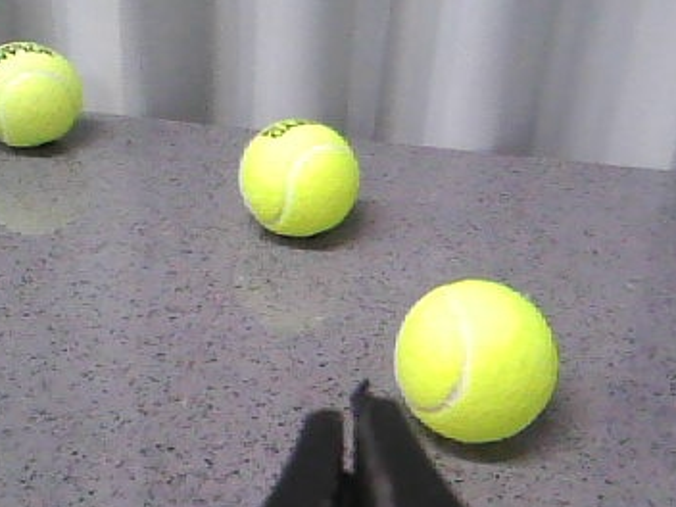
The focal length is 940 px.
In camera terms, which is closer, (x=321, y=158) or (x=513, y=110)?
(x=321, y=158)

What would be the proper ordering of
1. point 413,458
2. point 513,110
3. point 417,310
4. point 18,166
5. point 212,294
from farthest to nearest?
1. point 513,110
2. point 18,166
3. point 212,294
4. point 417,310
5. point 413,458

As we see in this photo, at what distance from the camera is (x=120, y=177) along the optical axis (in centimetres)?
59.5

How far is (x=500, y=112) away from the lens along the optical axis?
67.6 cm

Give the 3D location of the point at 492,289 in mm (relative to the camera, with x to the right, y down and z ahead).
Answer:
(64, 15, 393)

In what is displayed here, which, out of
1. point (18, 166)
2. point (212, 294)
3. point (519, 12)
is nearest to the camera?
point (212, 294)

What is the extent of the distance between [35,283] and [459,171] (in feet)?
0.98

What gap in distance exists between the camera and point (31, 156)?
61.2cm

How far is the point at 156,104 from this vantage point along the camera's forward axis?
0.69 m

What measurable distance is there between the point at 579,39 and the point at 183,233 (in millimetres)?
319

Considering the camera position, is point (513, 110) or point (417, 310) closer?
point (417, 310)

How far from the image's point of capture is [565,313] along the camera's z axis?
1.639ft

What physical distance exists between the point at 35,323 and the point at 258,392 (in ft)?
0.38

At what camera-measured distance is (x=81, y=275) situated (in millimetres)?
492

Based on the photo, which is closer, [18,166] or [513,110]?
[18,166]

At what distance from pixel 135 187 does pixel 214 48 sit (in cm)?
15.1

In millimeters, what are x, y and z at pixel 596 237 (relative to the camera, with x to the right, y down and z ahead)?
(158, -10, 580)

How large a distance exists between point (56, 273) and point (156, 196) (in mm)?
102

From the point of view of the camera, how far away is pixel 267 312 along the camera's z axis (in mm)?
478

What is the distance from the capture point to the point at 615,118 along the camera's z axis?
2.233ft

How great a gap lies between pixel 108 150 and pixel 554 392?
0.34m

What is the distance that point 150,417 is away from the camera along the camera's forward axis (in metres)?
0.40

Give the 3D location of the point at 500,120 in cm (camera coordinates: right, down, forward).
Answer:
(11.7, -9.6, 67.9)
